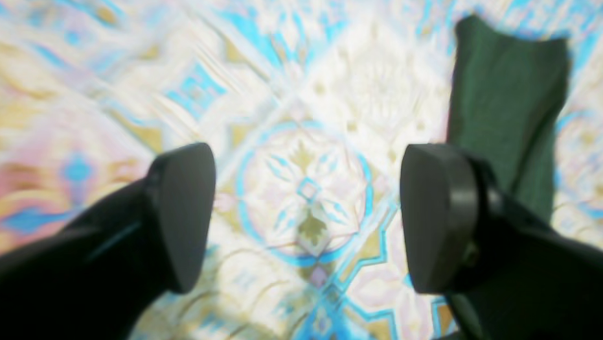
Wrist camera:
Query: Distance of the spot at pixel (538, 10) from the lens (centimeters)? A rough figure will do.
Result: 30
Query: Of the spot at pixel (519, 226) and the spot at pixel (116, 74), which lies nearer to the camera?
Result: spot at pixel (519, 226)
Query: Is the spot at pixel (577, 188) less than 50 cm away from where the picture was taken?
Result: Yes.
